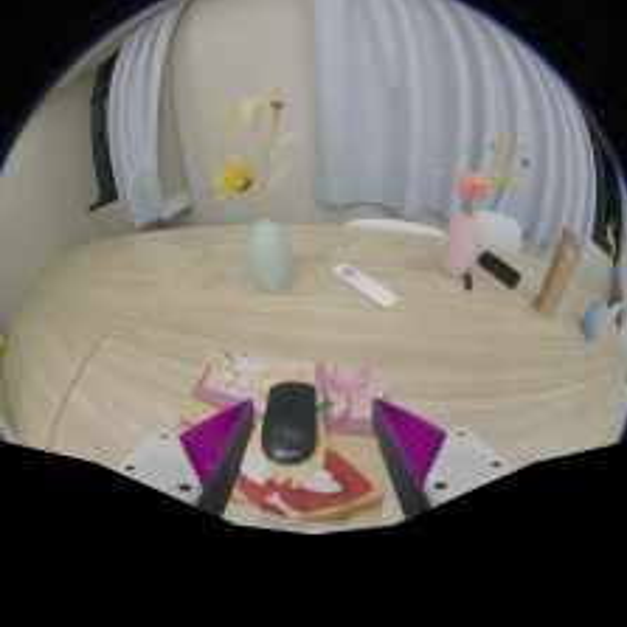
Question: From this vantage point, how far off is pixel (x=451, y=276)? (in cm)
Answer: 47.2 centimeters

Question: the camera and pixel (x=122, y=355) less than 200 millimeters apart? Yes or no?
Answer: no

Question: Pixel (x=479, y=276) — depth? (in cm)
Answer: 47.5 centimeters

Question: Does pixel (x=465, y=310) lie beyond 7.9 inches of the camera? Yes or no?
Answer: yes

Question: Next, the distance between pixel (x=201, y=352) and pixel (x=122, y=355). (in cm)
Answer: 17.6 centimeters

